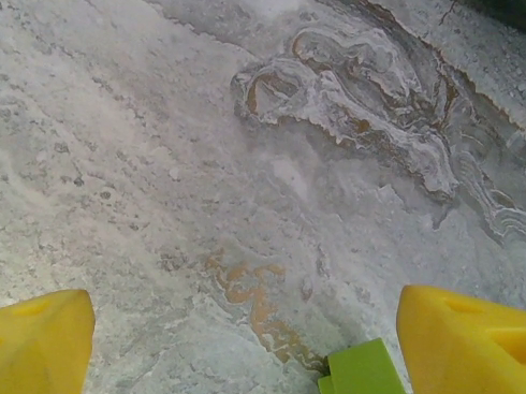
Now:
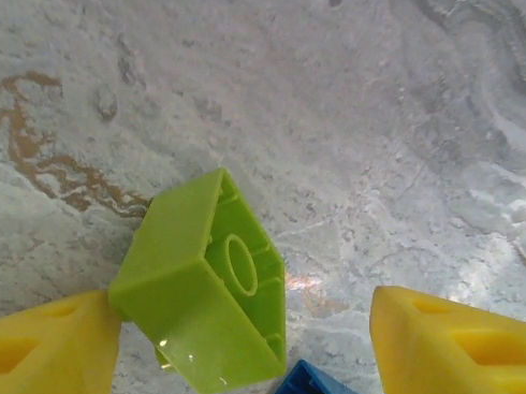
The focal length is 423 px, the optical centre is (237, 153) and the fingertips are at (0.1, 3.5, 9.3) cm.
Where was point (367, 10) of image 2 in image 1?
[454, 231]
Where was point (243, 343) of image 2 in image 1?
out of view
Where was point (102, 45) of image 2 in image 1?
[309, 250]
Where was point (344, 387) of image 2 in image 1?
out of view
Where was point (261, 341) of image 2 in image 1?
out of view
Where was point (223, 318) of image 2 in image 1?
out of view
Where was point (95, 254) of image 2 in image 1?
out of view
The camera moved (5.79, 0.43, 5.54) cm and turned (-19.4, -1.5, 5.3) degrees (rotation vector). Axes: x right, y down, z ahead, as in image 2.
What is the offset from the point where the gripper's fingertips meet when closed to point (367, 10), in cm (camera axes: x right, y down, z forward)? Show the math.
Same point in image 1: (454, 231)
Lens distortion: small
With the camera's turn undone = (454, 231) rotated by (19.4, 1.5, -5.3) degrees = (469, 65)
Disparity in x = 469 − 367 = 102 px
Pixels from centre = 469 − 237 = 232 px
Depth = (focal length × move right − pixels from centre × move ahead) ÷ disparity = (423 × 5.79 − 232 × 5.54) ÷ 102 = (2449.17 − 1285.28) ÷ 102 = 1163.89 ÷ 102 = 11.4 cm
Right of the camera = (x − centre x) × depth ÷ focal length = (367 − 237) × 11.4 ÷ 423 = 3.5 cm
Down from the camera = (y − centre y) × depth ÷ focal length = (10 − 153) × 11.4 ÷ 423 = -3.9 cm
Offset = (right, down, depth) − fingertips = (3.5, -3.9, 11.4) − (0.1, 3.5, 9.3) = (3.4, -7.4, 2.1) cm
If I closed now, would that point be between the fingertips? no
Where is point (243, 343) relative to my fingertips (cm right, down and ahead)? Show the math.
Same point in image 1: out of view, so can't triangulate
Depth ≈ 7.6 cm
Right of the camera = (x − centre x) × depth ÷ focal length = (243 − 237) × 7.6 ÷ 423 = 0.1 cm
Down from the camera = (y − centre y) × depth ÷ focal length = (343 − 153) × 7.6 ÷ 423 = 3.4 cm
Offset = (right, down, depth) − fingertips = (0.1, 3.4, 7.6) − (0.1, 3.5, 9.3) = (0.0, -0.1, -1.7) cm
If I closed now, would that point be between the fingertips? yes
